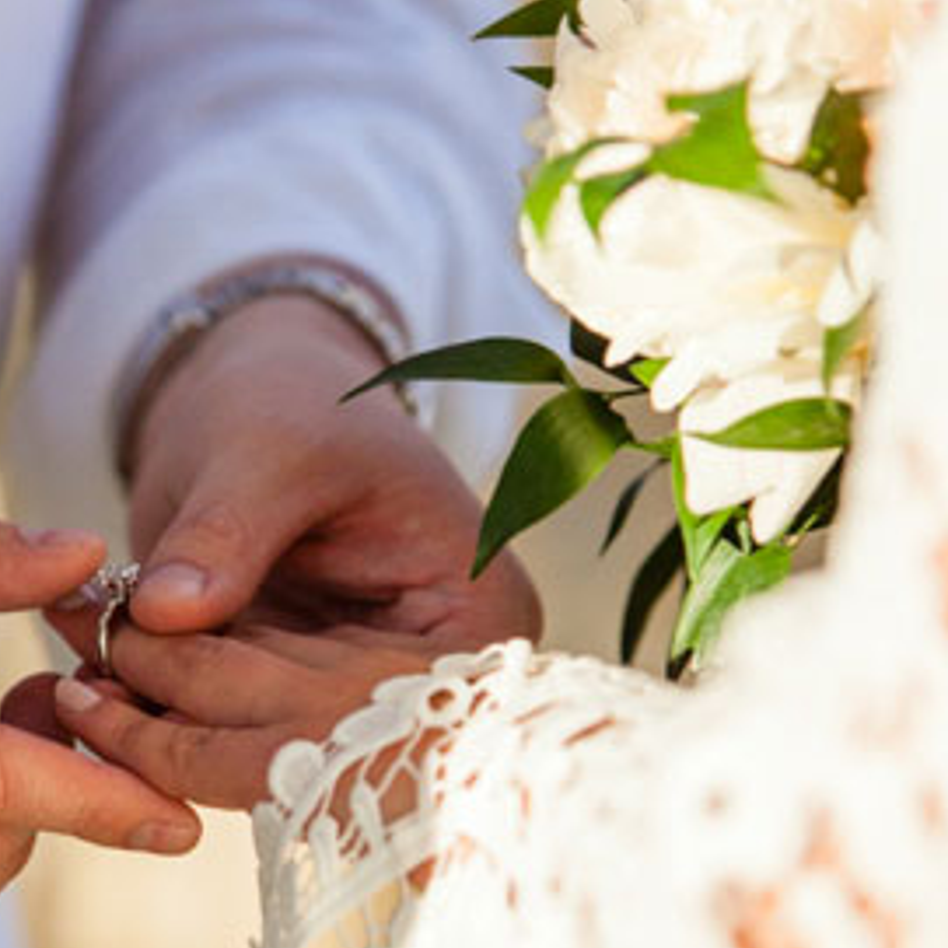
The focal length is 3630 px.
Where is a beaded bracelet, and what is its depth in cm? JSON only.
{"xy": [232, 299], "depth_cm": 83.2}
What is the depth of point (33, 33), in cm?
84.6
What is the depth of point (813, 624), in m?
0.48
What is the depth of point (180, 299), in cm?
83.3
